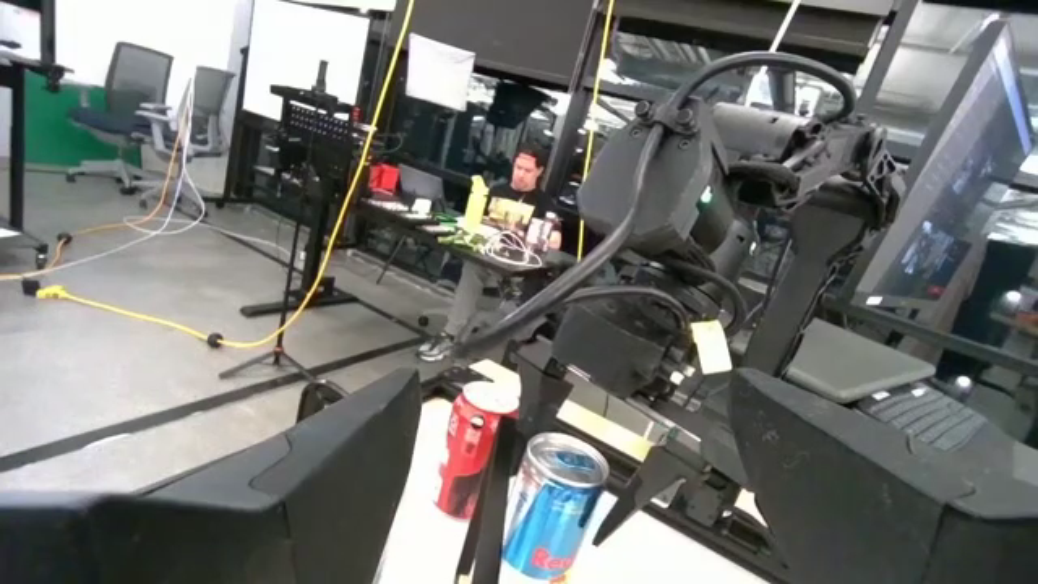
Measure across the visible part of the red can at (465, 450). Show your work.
Real size ≈ 12.8 cm
Endpoints: (441, 507), (495, 384)
Apparent size = sqrt((495 - 441)^2 + (507 - 384)^2) = 134 px
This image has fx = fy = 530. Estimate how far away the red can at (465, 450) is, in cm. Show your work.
Distance = focal length * real size / apparent size = 530 * 12.8 / 134 = 50.6 cm
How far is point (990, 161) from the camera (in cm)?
85.4
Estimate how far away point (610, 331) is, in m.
0.27
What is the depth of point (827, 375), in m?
0.85
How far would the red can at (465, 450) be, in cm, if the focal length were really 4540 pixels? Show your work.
Distance = focal length * real size / apparent size = 4540 * 12.8 / 134 = 433.7 cm
